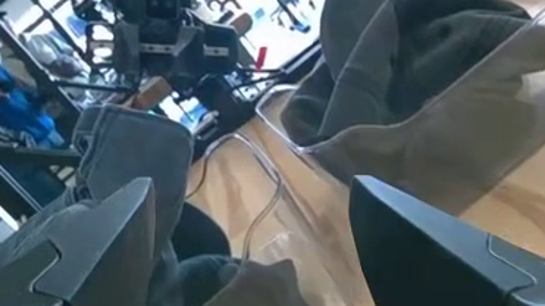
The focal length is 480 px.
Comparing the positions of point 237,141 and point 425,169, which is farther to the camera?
point 237,141

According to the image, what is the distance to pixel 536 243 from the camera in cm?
29.4

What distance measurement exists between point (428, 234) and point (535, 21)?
0.917ft

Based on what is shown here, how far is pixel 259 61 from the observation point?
78.4 centimetres

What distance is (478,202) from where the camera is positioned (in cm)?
34.5

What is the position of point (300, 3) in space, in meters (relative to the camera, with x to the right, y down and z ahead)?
(0.229, -1.285, 4.100)

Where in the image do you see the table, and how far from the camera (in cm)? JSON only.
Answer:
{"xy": [542, 183], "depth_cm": 32.5}

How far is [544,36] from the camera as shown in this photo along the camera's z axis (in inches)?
12.30

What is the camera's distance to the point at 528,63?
316 mm

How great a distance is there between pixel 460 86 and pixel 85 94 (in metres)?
1.859

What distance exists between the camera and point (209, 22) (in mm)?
590

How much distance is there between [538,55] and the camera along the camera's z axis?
31.7 centimetres

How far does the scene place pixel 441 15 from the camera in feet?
1.202

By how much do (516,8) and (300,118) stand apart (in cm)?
17.9

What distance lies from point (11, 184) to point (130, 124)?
0.585 m

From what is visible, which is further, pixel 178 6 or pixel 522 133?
pixel 178 6

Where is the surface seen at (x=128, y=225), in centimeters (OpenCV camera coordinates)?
(-2.4, 1.2, 7.9)

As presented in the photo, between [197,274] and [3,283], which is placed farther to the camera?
[197,274]
